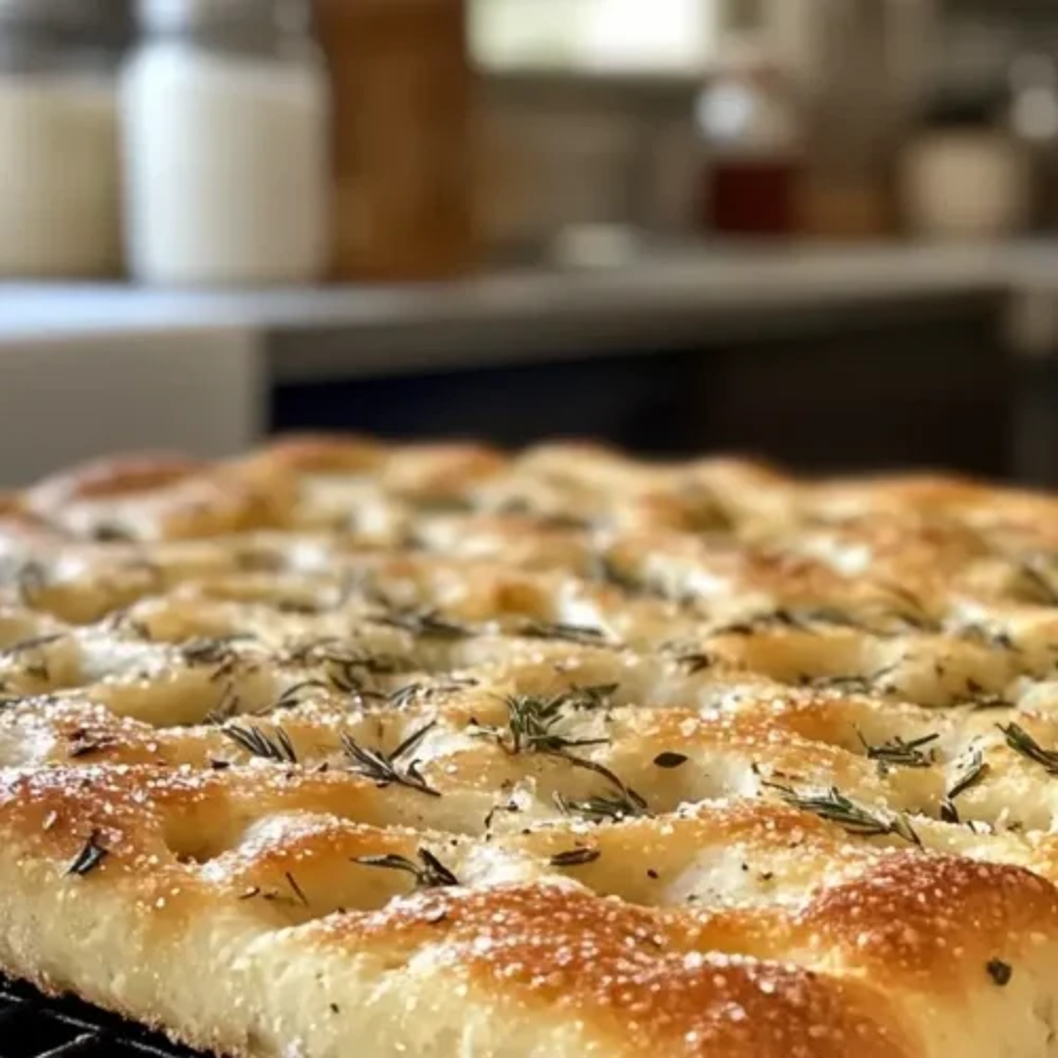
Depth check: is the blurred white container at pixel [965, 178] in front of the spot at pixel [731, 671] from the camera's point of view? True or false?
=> false
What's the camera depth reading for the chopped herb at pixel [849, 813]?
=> around 24.9 in
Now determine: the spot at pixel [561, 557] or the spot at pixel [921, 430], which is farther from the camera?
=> the spot at pixel [921, 430]
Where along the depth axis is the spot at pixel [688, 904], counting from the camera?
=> around 24.3 in
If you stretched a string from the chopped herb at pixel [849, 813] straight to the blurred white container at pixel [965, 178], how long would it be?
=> around 50.6 in
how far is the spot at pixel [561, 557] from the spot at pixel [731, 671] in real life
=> around 4.0 in
